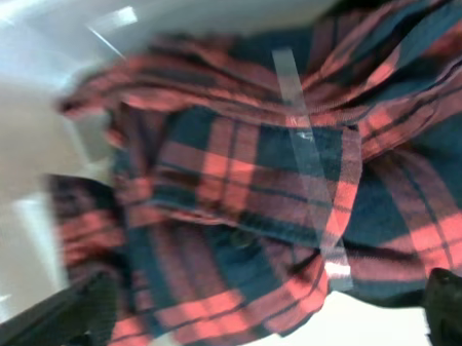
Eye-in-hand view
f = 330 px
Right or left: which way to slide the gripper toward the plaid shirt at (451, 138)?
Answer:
Right.
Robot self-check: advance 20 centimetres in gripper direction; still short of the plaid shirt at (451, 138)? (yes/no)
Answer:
no
